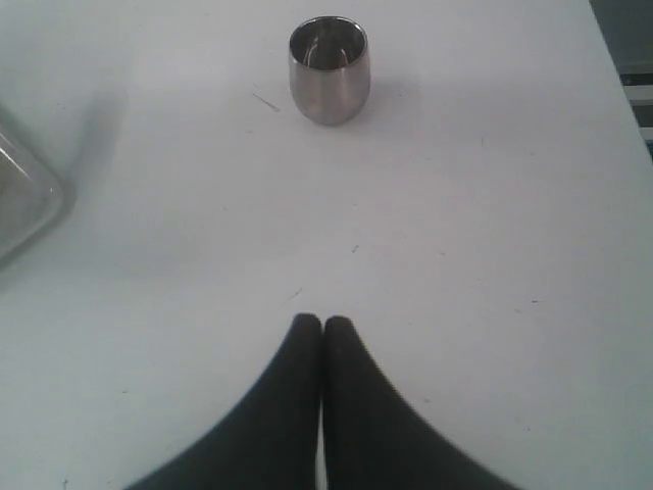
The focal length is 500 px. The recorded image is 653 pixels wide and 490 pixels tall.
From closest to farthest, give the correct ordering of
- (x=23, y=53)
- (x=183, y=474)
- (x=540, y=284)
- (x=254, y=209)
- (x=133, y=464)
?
(x=183, y=474) → (x=133, y=464) → (x=540, y=284) → (x=254, y=209) → (x=23, y=53)

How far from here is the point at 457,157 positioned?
447mm

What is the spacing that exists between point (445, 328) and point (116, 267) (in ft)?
0.893

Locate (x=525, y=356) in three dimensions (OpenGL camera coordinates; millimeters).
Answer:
(142, -95, -359)

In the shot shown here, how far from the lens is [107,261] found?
0.429 metres

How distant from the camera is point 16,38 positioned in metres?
0.587

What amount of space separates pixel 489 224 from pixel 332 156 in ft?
0.492

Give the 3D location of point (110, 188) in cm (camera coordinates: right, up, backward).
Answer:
(-19.8, 3.2, -46.7)

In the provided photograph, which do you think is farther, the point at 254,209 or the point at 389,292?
the point at 254,209

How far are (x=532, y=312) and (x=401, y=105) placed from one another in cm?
22.4

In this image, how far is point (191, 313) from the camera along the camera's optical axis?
1.306ft

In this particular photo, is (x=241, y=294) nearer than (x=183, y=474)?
No

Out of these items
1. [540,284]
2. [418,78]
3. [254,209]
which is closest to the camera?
[540,284]

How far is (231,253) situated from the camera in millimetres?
421

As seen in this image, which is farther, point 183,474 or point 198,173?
point 198,173

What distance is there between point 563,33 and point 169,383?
1.598ft

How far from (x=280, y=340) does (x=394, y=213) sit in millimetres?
141

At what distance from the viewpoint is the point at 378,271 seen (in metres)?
0.401

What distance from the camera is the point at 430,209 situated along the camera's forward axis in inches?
16.69

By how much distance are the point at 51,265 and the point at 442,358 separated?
33.0cm

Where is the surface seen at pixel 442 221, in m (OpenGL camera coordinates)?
(0.097, 0.002, -0.417)

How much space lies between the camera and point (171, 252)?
1.401 feet

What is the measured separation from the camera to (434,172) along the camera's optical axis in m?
0.442
